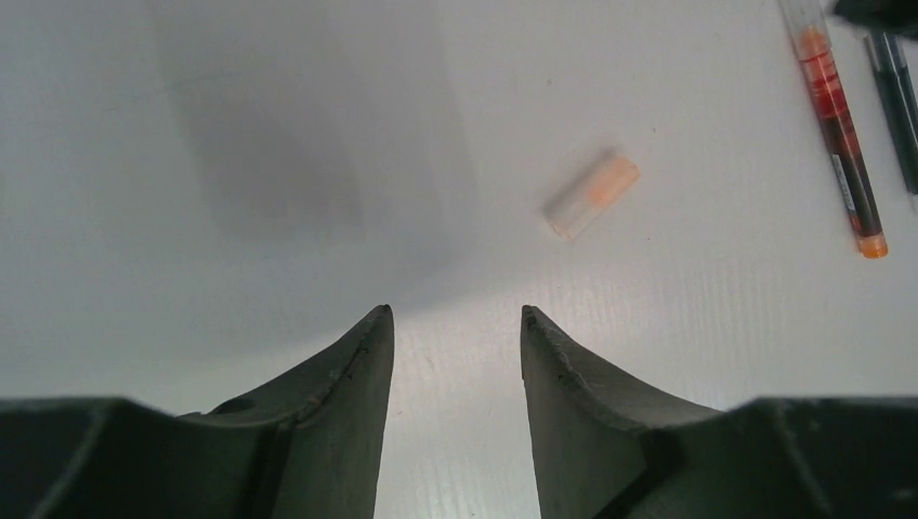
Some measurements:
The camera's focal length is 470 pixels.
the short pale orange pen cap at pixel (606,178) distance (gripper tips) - 8.9 centimetres
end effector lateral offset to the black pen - right 19.0 centimetres
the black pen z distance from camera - 20.3 centimetres
